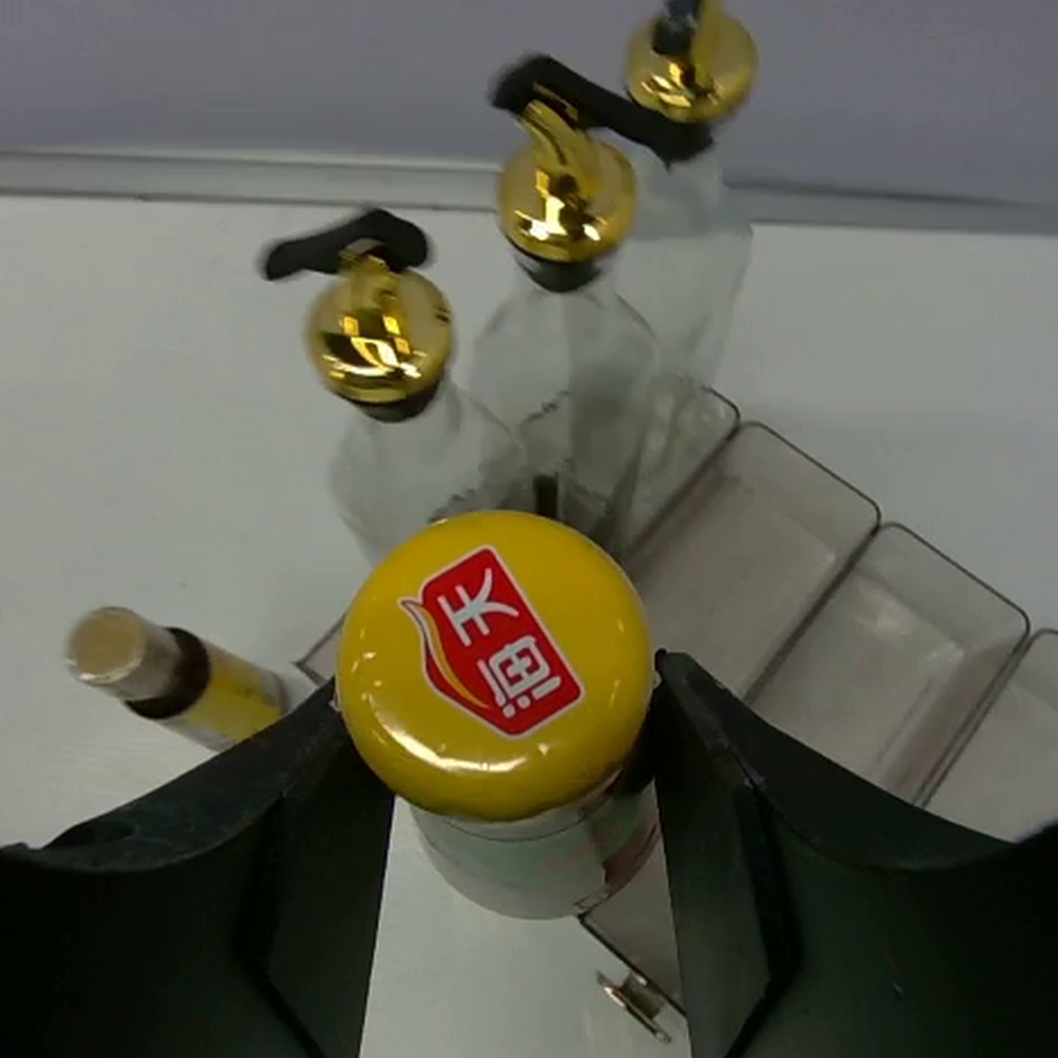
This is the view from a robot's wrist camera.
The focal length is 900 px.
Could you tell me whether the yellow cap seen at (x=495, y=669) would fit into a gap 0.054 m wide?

yes

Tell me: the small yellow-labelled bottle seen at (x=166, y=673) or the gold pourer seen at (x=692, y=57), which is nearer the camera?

The gold pourer is closest.

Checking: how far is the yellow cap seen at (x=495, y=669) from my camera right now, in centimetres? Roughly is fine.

Roughly 9 cm.

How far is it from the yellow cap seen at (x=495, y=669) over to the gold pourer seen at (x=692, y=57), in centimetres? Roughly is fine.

Roughly 20 cm in a straight line.

